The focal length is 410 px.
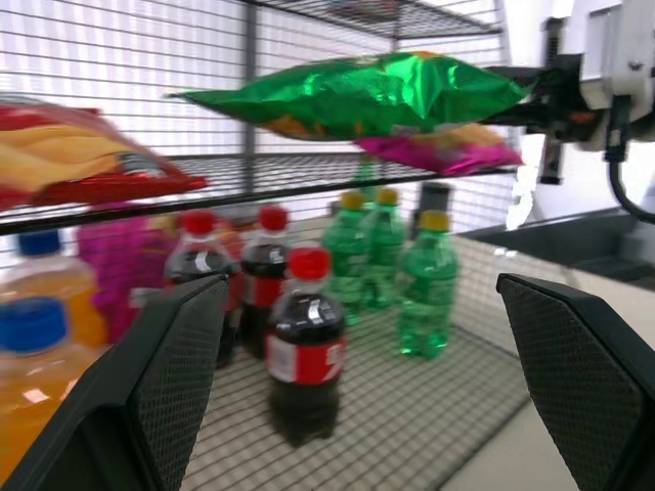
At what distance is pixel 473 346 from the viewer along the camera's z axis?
1.521 ft

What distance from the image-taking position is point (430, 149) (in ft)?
1.045

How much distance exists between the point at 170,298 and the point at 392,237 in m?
0.426

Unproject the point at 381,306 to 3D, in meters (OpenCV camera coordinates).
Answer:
(0.074, 0.074, 0.523)

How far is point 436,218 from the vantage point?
1.300 ft

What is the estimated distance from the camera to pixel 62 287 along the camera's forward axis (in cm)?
28.0

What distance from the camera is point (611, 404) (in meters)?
0.063

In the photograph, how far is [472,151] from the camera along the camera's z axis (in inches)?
12.48

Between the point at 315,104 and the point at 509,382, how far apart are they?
351 mm

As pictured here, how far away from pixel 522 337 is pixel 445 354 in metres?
0.380

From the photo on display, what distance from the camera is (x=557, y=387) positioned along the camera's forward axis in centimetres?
7.7

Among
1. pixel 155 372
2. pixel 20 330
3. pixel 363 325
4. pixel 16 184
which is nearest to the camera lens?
pixel 155 372

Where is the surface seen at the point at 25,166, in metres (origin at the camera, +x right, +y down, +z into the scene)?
(-0.112, -0.032, 0.149)

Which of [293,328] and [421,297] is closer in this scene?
[293,328]

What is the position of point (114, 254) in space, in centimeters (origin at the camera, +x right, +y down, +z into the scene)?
(-22.9, 0.5, 43.4)

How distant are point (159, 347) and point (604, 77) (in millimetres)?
232

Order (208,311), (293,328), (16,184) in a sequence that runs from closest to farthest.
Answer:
(208,311) → (16,184) → (293,328)

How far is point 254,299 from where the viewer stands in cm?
38.0

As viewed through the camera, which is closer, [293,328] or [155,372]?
[155,372]

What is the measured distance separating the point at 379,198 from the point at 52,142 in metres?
0.373

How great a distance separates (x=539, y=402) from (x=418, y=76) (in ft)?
0.560

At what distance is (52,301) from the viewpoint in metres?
0.190

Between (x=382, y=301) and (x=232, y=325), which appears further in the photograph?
(x=382, y=301)
